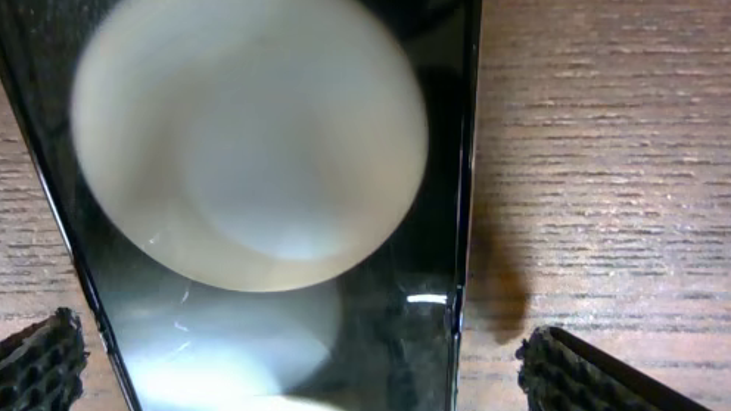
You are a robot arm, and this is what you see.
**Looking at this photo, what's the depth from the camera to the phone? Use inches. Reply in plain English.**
The phone appears at a camera distance of 4.1 inches.

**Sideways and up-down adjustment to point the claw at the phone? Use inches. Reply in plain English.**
Aiming the tool tip at the phone without moving forward requires 0.2 inches right and 0.3 inches down.

